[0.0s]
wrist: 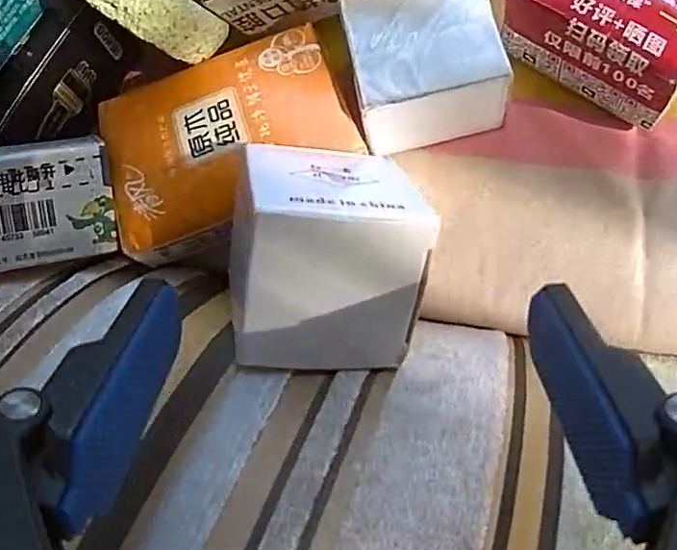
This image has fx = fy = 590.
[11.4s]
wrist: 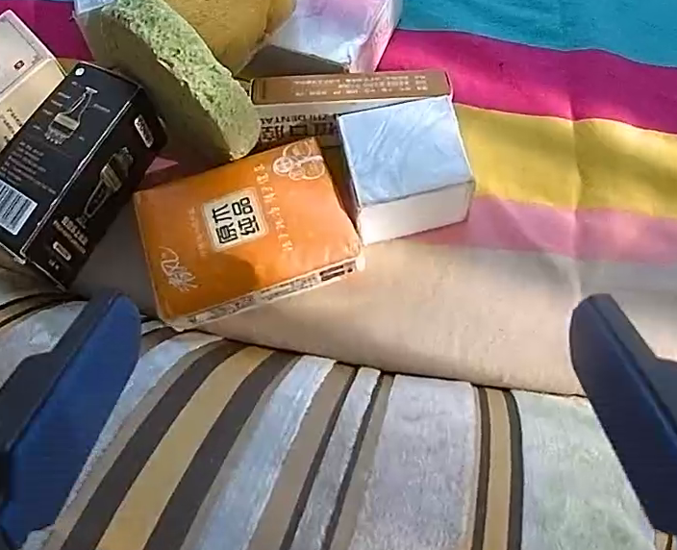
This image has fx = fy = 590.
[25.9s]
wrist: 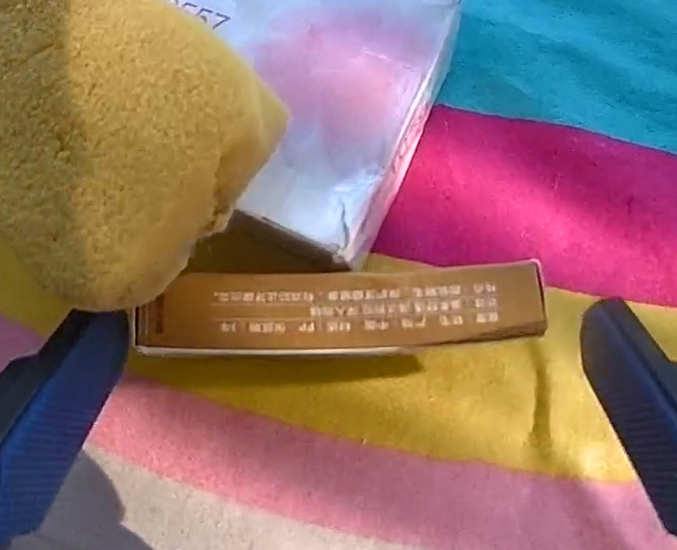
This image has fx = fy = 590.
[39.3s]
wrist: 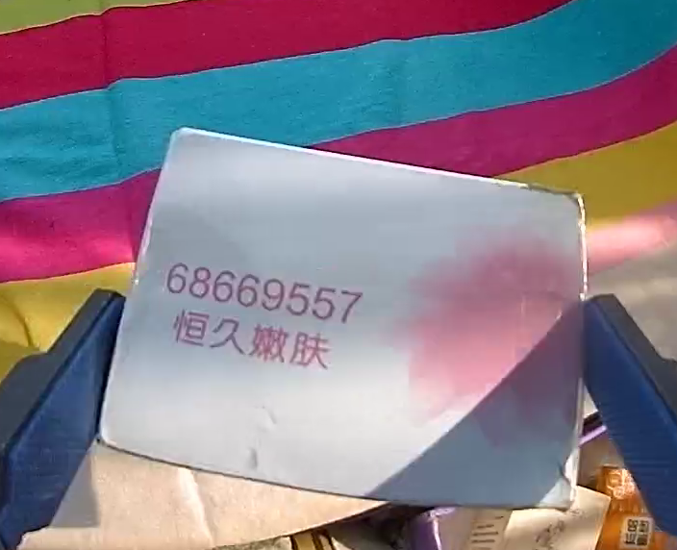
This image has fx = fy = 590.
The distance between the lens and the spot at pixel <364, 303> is 10.6 centimetres.
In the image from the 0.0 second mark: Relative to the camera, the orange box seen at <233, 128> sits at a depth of 15.8 centimetres.
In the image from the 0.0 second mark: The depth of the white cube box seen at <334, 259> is 12.2 centimetres.
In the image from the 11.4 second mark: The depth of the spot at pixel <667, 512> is 7.4 centimetres.
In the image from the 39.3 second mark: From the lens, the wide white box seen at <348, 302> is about 10.6 centimetres away.
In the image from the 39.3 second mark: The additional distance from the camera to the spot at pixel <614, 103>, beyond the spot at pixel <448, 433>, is 21.4 centimetres.
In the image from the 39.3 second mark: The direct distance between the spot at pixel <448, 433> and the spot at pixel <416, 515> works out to 13.4 centimetres.
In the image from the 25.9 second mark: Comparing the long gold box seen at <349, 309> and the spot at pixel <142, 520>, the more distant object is the spot at pixel <142, 520>.
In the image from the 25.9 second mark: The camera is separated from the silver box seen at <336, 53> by 11.5 centimetres.
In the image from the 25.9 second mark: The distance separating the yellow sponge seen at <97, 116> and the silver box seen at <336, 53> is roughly 5.3 centimetres.
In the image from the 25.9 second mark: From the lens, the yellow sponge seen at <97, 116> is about 8.4 centimetres away.
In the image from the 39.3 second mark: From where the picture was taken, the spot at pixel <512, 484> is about 10.0 centimetres away.
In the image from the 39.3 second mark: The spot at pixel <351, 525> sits 22.3 centimetres from the camera.
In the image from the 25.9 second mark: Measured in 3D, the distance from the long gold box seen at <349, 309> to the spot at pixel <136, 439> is 6.9 centimetres.
